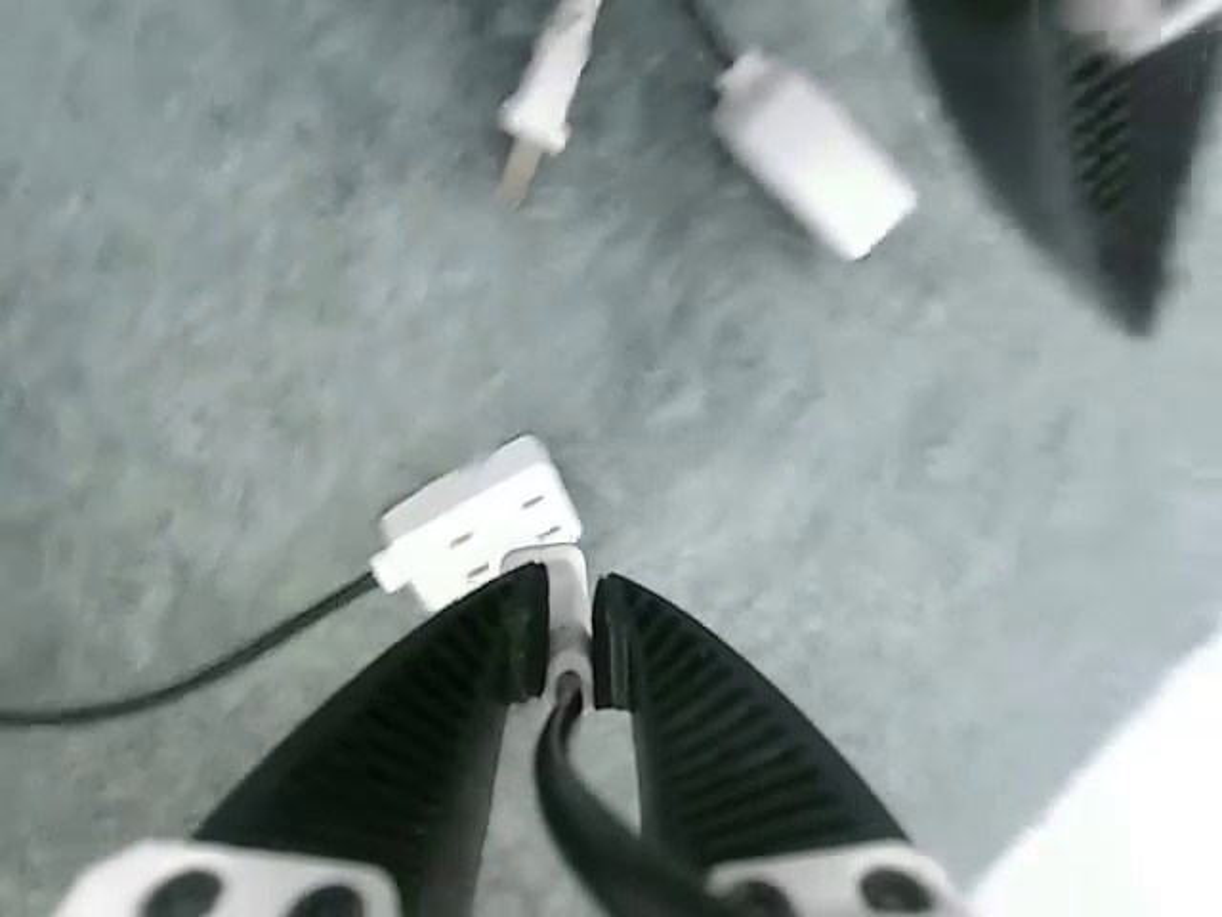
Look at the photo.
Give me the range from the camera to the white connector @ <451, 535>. Around 9.1 in.
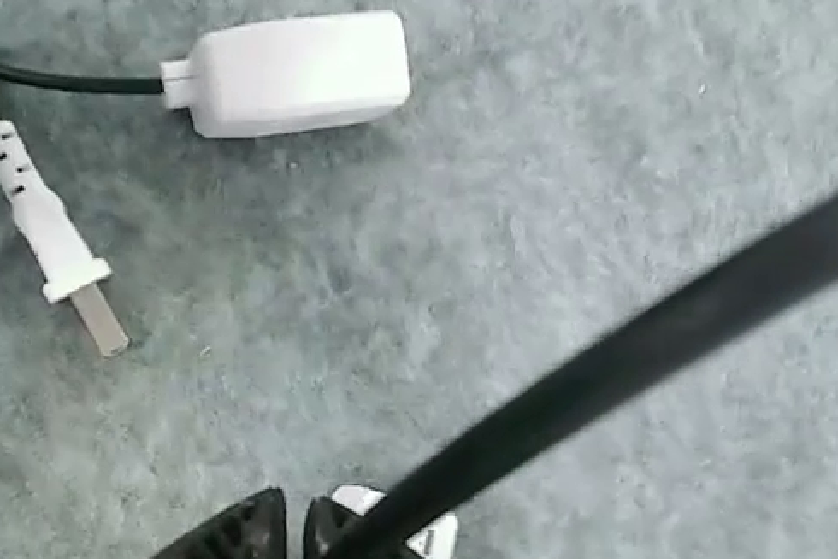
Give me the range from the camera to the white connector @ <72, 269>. Around 6.6 in.
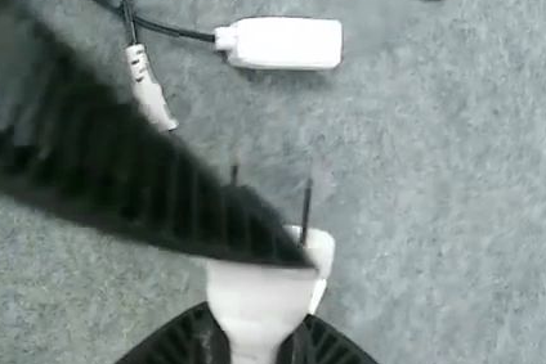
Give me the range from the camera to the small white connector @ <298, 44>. Around 10.4 in.
